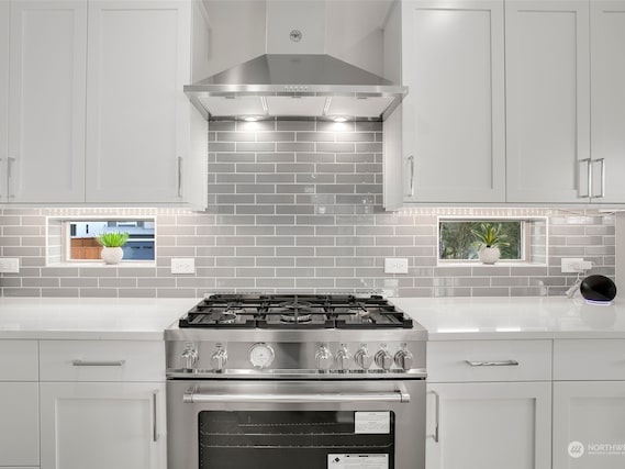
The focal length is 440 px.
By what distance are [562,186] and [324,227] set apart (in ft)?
3.89

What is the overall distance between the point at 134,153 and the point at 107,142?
14 cm

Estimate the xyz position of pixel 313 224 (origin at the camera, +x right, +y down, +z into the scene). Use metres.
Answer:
(0.00, -0.06, 2.45)

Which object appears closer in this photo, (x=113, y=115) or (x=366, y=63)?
(x=113, y=115)

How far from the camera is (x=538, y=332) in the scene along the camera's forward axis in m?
1.78

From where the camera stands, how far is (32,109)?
6.56 ft

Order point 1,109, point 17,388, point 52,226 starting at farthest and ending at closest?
point 52,226, point 1,109, point 17,388

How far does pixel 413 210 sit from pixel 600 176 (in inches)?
34.5

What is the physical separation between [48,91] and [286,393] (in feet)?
5.71

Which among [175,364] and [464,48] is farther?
[464,48]

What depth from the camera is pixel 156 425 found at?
1.69 metres

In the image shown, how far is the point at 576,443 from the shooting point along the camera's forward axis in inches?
71.0

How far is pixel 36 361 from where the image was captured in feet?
5.56

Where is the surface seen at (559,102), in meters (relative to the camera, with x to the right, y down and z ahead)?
(1.17, -0.62, 2.11)

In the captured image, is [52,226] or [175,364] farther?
[52,226]

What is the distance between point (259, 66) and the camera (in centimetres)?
205

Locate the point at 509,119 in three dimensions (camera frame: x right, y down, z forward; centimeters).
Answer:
(92, -54, 209)

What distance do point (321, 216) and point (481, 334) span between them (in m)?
1.05

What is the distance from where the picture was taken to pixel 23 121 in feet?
6.56

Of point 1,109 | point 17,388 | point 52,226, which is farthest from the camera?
point 52,226

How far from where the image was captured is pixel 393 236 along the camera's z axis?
2460 millimetres

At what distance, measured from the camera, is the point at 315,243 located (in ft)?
8.03

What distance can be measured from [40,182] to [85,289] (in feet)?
2.17
